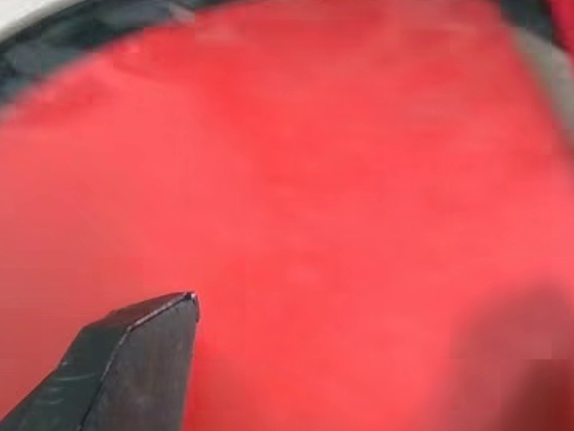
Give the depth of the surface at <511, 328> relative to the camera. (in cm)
It's roughly 10.9 centimetres from the lens.
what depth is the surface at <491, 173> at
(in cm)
Approximately 12.7 centimetres.
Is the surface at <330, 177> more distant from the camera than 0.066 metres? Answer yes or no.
Yes
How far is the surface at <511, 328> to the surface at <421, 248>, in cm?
The distance is about 2.3 centimetres.
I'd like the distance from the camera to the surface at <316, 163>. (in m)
Looks like 0.132 metres.
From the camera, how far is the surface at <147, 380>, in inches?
3.2 inches, roughly.
